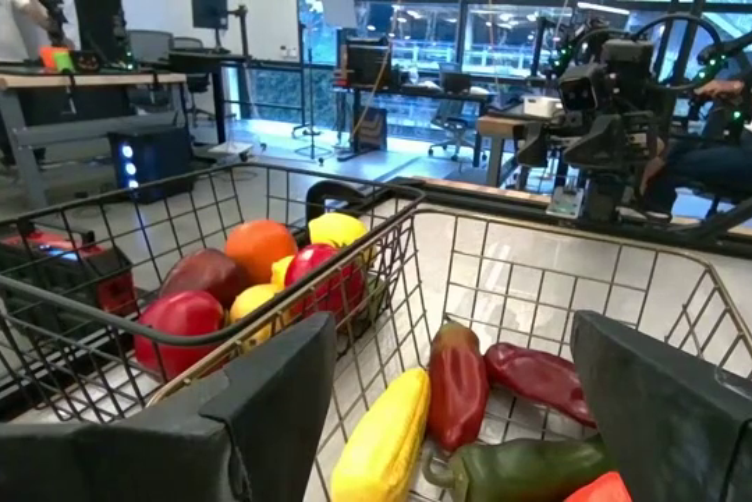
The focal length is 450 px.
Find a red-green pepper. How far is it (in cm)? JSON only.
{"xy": [534, 371], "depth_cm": 33.6}
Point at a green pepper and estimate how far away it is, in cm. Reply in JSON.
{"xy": [521, 469], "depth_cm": 24.9}
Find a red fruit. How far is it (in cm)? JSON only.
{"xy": [187, 314], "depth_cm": 32.4}
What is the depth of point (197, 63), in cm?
380.9
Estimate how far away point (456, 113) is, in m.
4.725
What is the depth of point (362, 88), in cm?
449.0
